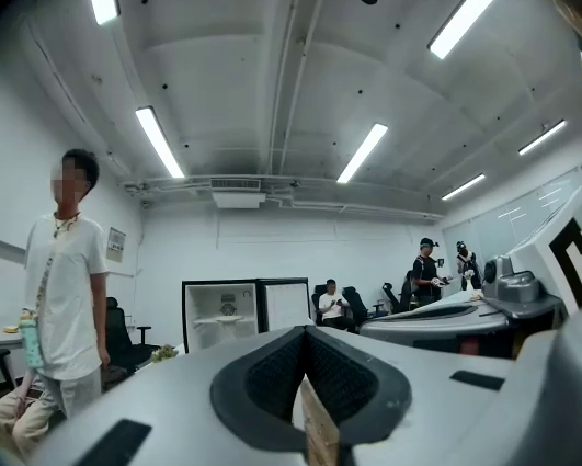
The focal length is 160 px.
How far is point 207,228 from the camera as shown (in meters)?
3.211

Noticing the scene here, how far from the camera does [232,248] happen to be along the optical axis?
317.8 centimetres

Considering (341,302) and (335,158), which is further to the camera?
(335,158)

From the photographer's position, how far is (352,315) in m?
2.791

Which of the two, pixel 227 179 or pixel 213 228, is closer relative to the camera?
pixel 227 179

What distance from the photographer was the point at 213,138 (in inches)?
92.02

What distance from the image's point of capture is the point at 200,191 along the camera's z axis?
328.3 cm

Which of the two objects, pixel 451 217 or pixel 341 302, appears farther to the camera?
pixel 451 217

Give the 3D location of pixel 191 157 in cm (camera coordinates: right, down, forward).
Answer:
(-176.5, -136.2, 260.3)

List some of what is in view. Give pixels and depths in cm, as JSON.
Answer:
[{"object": "fridge", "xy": [221, 314], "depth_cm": 89.7}]

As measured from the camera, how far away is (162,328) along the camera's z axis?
8.015 ft

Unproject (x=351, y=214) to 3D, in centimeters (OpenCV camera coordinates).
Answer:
(145.6, -46.8, 385.6)

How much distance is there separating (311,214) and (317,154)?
50.75 inches

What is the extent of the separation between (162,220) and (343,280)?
4096mm

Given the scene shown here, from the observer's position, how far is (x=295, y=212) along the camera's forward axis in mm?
3643

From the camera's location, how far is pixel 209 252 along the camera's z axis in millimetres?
3071

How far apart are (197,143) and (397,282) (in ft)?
16.551

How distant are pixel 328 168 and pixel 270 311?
131.78 inches
